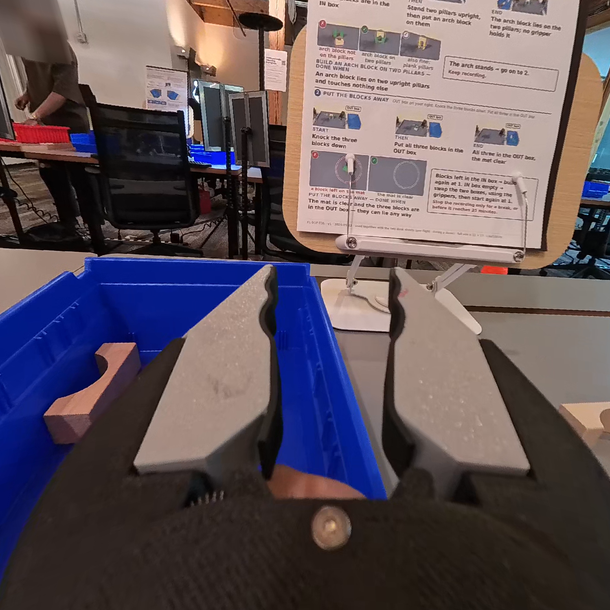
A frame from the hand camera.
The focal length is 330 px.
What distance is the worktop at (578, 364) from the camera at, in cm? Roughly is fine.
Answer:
The camera is 38 cm from the worktop at (578, 364).
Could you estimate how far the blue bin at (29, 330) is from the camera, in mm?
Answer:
The blue bin at (29, 330) sits about 252 mm away.
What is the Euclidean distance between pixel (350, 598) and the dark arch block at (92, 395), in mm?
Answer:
About 282 mm apart.
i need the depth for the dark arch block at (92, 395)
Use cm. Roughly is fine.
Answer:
27 cm, roughly.
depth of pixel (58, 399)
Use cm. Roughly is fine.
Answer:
The depth is 27 cm.
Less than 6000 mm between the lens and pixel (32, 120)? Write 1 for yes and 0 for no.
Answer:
1
